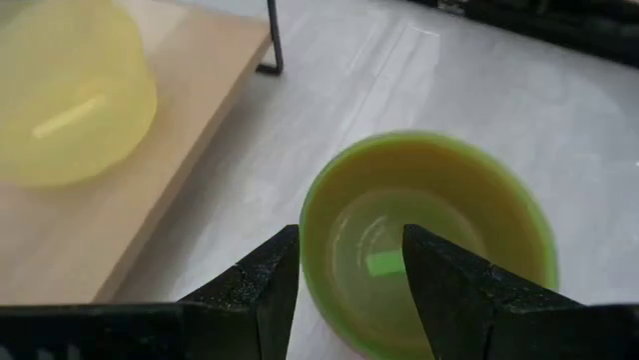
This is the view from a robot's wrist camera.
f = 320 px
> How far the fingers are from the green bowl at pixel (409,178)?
9.1 cm.
